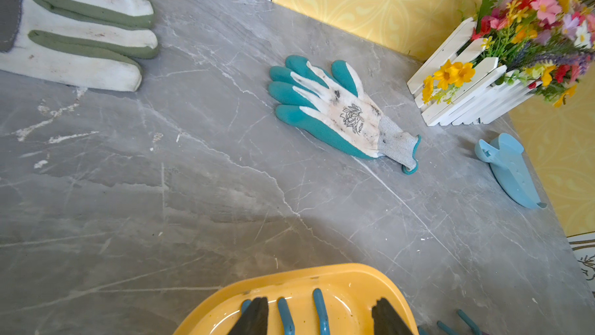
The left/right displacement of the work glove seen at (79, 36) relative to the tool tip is 0.216 metres to the left.
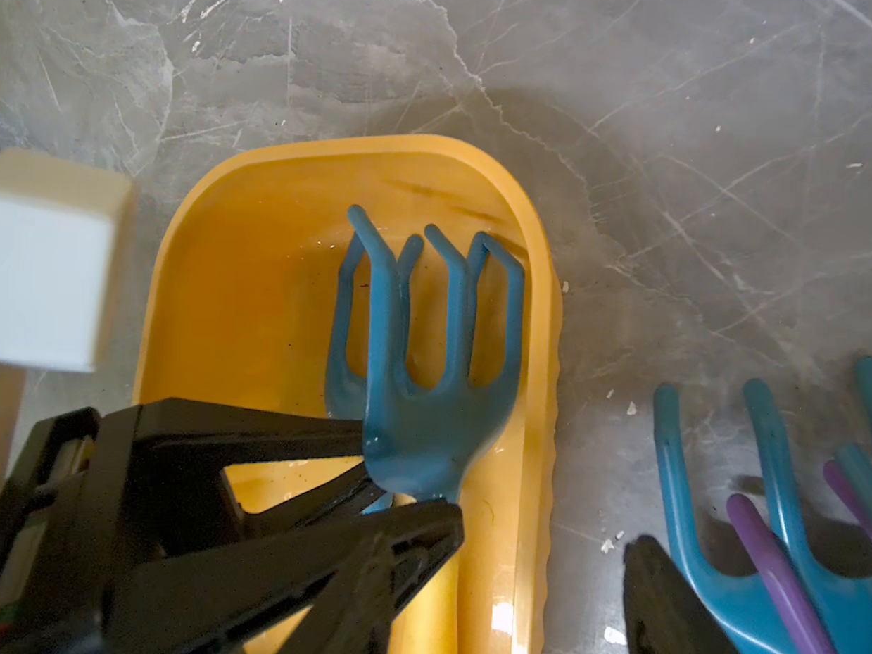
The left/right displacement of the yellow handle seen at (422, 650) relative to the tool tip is 0.030 metres to the left.
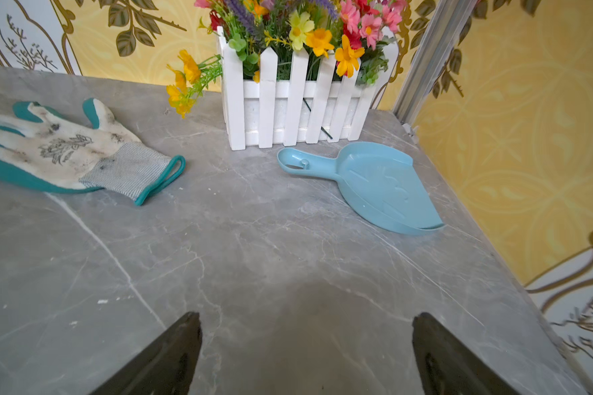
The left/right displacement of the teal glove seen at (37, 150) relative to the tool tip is 0.269 metres to the left.
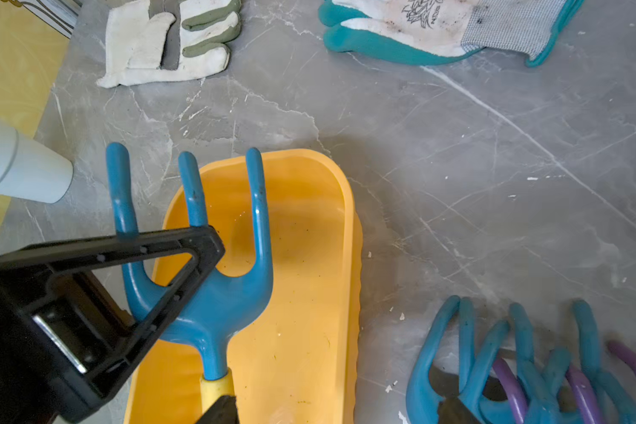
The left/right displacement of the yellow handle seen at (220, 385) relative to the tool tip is 0.062 metres to the left.
